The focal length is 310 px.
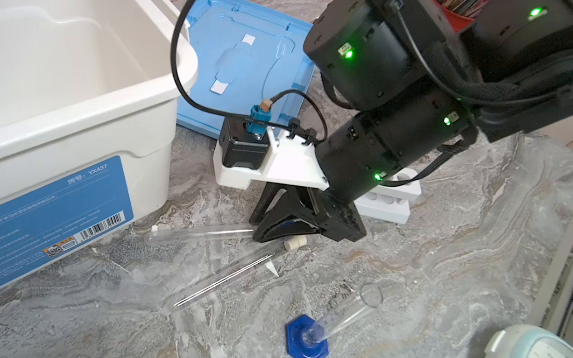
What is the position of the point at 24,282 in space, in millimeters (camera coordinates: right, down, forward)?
(-245, 90, 254)

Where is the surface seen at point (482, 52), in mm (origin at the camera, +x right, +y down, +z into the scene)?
(122, -75, 230)

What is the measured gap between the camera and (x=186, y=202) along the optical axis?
1.147 ft

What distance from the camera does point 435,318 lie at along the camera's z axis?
0.355 metres

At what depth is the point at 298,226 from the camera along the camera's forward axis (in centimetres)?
32.3

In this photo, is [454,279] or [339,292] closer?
[339,292]

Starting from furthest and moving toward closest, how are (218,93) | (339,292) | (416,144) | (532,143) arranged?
1. (532,143)
2. (218,93)
3. (339,292)
4. (416,144)

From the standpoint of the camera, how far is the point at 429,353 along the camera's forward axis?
33.1 centimetres

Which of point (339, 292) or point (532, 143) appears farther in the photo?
point (532, 143)

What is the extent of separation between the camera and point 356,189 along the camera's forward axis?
27.9cm

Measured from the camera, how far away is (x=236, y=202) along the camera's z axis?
36.9cm

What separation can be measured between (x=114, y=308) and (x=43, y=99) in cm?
25.6

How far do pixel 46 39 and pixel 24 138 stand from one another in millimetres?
234

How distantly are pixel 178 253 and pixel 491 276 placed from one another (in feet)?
1.205

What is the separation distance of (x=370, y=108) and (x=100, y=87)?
1.091 ft

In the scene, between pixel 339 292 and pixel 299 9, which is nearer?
pixel 339 292

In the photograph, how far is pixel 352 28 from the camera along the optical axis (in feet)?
0.672

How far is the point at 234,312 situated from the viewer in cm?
29.5

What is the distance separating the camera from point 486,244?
1.432 feet

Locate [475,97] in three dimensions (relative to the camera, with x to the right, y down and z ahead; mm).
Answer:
(112, -45, 216)

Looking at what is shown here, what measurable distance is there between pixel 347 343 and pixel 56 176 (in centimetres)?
29.0

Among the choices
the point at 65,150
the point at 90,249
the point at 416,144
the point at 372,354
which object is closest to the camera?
the point at 65,150

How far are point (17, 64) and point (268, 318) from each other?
0.367m
